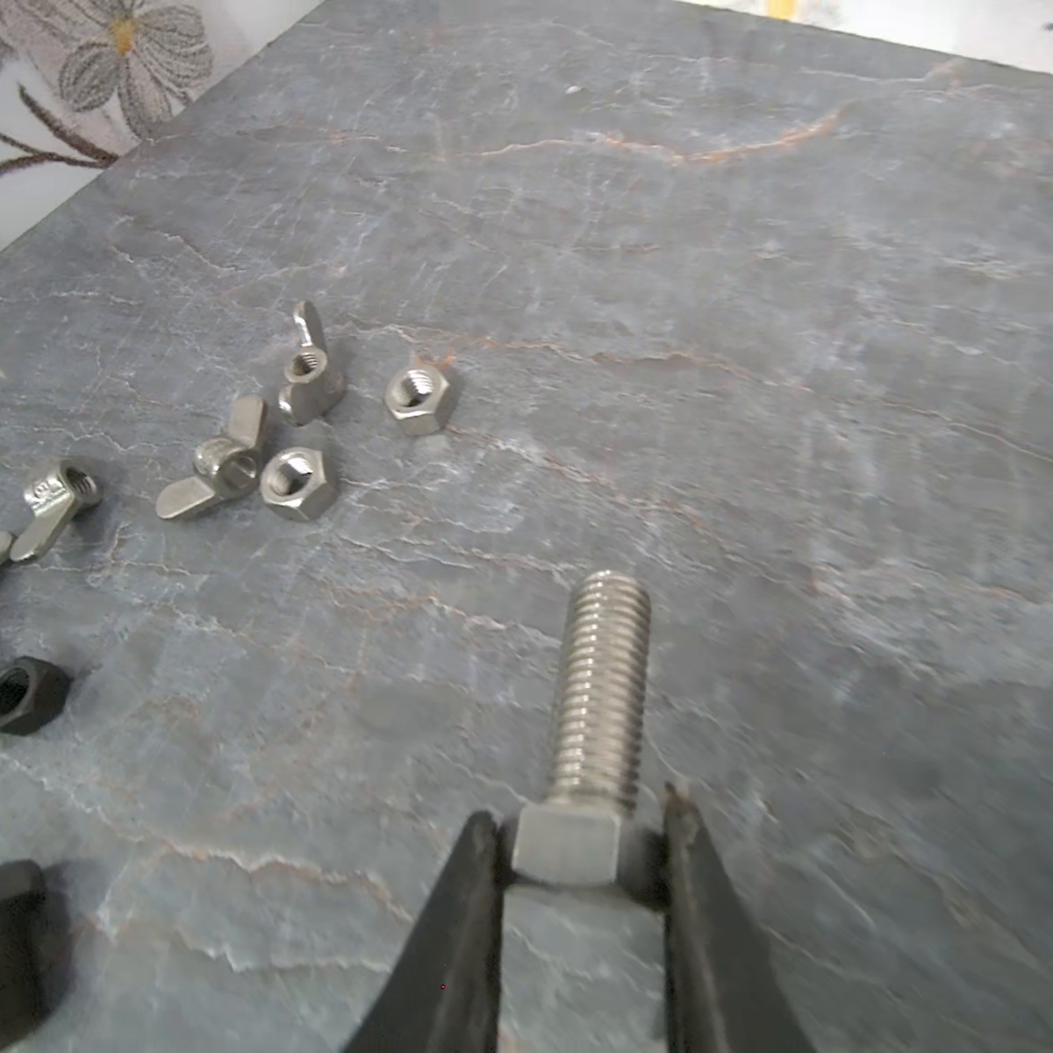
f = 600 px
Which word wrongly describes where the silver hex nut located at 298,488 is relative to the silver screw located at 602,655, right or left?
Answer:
right
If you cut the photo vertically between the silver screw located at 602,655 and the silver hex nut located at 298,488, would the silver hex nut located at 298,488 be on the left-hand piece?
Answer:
yes
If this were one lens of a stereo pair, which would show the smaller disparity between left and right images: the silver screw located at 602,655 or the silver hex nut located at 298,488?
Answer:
the silver hex nut
